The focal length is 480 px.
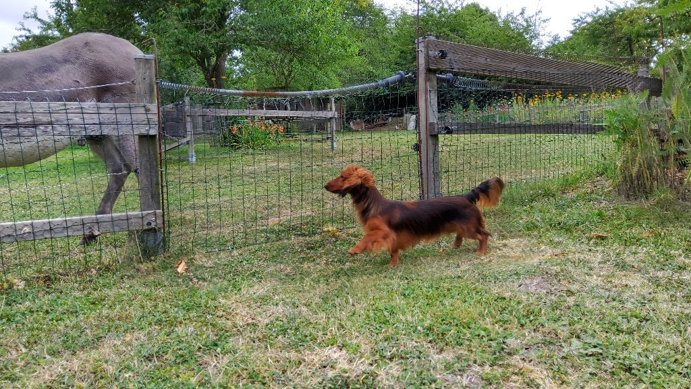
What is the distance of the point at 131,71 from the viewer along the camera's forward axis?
514cm

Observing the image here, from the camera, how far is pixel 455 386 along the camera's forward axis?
2275 millimetres

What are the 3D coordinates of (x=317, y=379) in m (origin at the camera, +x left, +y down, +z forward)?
(0.14, 0.91, 2.35)

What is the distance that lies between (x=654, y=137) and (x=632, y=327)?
3.42 m

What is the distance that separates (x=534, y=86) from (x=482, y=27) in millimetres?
22501

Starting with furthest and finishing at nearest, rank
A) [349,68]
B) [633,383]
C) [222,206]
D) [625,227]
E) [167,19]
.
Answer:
[349,68] > [167,19] > [222,206] > [625,227] > [633,383]

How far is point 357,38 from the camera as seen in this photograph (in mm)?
29719

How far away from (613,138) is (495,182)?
7.07 feet

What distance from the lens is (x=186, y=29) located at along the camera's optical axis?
1261 cm

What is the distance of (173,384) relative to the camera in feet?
7.74

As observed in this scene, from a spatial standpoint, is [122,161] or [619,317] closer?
[619,317]

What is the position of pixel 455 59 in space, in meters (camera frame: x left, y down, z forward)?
(-1.17, -1.43, 5.07)

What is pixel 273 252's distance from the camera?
177 inches

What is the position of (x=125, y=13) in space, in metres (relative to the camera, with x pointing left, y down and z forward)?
(6.67, -5.47, 14.41)

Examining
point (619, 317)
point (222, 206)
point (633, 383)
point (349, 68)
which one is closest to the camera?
point (633, 383)

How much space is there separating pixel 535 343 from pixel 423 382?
73 centimetres

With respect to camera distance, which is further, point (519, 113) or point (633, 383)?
point (519, 113)

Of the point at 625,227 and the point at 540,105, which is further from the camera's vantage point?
the point at 540,105

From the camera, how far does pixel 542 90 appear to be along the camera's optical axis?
6488 millimetres

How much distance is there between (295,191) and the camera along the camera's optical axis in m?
6.96

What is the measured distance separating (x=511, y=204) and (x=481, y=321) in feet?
10.6

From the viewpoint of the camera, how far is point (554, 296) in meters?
3.20

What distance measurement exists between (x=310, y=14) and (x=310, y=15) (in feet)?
0.31
